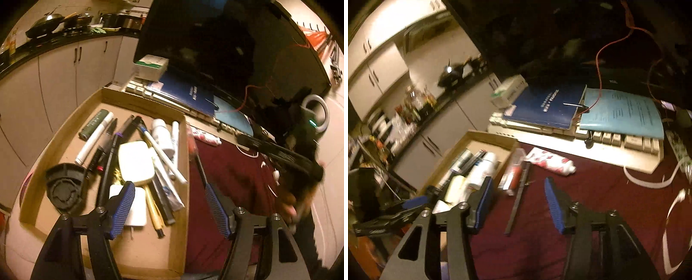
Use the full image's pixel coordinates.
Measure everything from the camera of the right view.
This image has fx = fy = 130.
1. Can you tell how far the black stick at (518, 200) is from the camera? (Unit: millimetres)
204 mm.
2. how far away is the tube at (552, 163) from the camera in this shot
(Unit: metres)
0.214 m.
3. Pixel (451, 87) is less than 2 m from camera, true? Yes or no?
Yes.
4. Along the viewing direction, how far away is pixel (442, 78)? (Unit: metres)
0.951 m.
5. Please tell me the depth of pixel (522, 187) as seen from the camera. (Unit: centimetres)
21.7 cm.
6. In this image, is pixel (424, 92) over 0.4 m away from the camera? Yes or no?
Yes.
